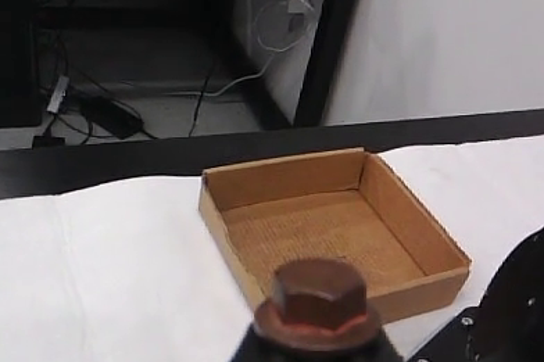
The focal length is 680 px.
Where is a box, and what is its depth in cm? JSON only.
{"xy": [425, 283], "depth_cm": 47.7}
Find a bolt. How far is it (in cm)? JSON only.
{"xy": [317, 296], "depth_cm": 10.2}
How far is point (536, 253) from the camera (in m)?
0.255
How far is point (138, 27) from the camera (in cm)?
225.8
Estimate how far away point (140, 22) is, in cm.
225.2
